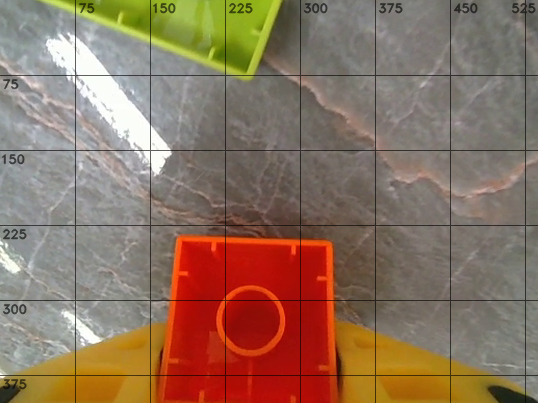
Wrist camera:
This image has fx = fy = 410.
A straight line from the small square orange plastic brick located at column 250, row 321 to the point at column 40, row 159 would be 2.4 in long.
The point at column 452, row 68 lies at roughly 3.1 in from the camera.
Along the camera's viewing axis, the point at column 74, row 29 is 3.1 in out.
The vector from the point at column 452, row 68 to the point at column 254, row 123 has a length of 1.6 in.
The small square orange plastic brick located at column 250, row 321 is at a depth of 3.6 in.
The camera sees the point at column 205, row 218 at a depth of 3.7 in.
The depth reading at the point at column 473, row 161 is 3.4 in.
